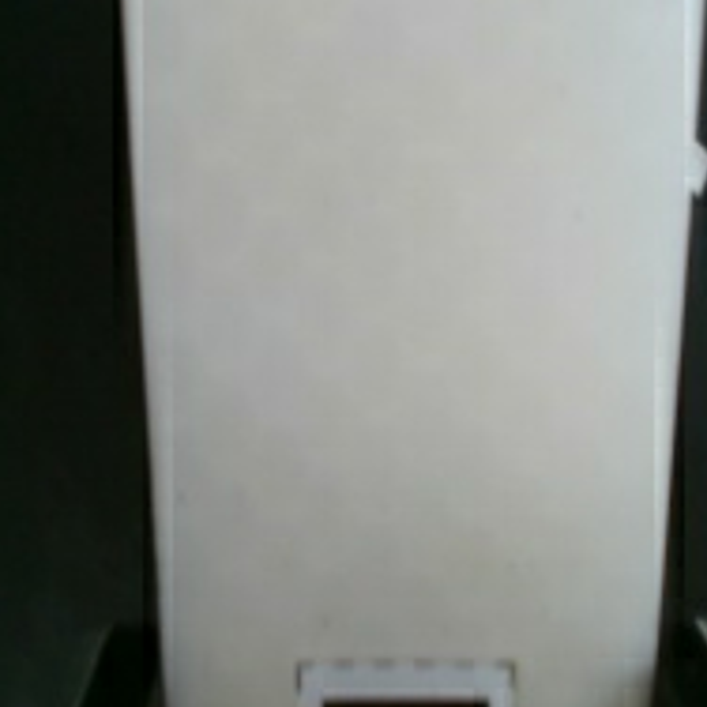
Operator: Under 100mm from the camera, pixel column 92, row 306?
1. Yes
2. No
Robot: 2
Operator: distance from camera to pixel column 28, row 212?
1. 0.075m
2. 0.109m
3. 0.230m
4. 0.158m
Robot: 3
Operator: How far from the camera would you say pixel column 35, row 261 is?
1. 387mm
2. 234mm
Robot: 2
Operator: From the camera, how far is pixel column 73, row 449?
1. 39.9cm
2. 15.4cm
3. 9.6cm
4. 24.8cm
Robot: 4
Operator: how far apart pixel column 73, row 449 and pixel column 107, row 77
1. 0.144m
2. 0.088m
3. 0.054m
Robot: 2
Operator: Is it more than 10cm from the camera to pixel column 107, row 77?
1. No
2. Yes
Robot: 2
